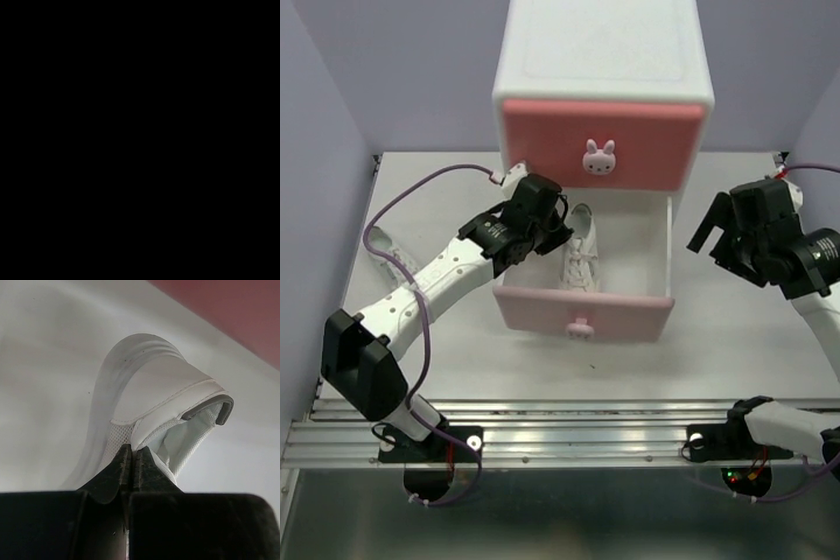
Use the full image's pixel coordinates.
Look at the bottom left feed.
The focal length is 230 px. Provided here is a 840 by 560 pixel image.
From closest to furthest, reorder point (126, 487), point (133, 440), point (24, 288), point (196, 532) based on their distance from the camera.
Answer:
point (196, 532)
point (126, 487)
point (133, 440)
point (24, 288)

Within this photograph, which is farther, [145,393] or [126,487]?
[145,393]

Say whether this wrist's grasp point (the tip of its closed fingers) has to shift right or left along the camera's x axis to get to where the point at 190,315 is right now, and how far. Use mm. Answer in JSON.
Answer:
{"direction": "right", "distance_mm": 71}

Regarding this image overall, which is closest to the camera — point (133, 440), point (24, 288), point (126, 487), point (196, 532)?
point (196, 532)

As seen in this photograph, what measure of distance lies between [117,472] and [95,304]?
21.4cm

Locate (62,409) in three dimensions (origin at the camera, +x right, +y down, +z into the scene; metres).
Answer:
(-0.084, -0.012, 0.249)

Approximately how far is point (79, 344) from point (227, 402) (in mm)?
173

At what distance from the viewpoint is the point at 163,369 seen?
156 millimetres

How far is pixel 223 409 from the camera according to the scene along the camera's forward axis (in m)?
0.148

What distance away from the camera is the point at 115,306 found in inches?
10.17

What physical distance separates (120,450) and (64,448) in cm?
14.9

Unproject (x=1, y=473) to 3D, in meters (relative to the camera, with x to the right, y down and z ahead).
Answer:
(-0.141, 0.054, 0.233)

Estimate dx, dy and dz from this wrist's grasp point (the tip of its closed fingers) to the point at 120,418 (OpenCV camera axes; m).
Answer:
(-0.010, -0.019, 0.002)

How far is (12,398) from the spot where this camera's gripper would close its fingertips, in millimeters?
147

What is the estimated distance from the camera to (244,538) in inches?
1.16

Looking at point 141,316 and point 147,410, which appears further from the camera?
point 141,316

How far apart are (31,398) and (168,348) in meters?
0.147

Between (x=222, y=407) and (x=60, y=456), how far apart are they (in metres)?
0.187

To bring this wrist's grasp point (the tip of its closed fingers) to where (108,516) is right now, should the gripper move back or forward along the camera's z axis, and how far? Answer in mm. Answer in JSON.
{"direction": "back", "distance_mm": 100}

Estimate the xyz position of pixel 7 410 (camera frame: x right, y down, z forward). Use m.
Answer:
(-0.128, -0.009, 0.223)

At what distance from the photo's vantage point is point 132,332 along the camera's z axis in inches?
10.77

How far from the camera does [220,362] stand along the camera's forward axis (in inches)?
13.13

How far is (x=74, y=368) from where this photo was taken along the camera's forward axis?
0.247 m

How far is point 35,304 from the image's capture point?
0.217 metres

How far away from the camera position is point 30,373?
22.7 centimetres

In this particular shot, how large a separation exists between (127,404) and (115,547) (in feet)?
0.327

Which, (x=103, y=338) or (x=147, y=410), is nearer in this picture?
(x=147, y=410)
